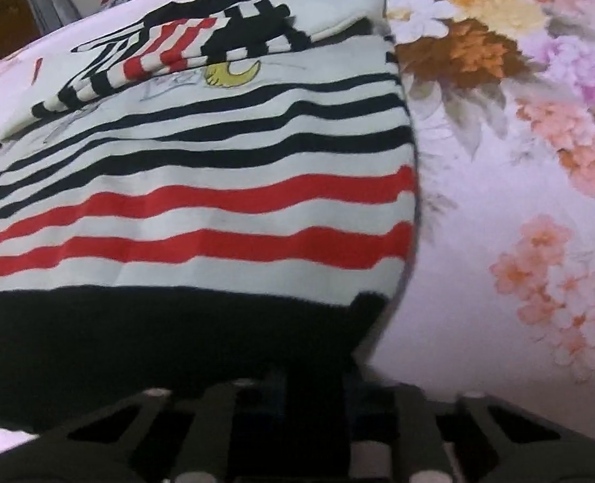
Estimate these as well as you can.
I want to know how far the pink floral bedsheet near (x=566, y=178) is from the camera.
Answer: approx. 18.9 cm
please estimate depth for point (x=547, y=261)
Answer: approx. 16.3 cm
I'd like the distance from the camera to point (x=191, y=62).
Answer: approx. 33.3 cm
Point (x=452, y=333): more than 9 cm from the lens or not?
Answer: yes
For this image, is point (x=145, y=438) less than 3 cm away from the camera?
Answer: no
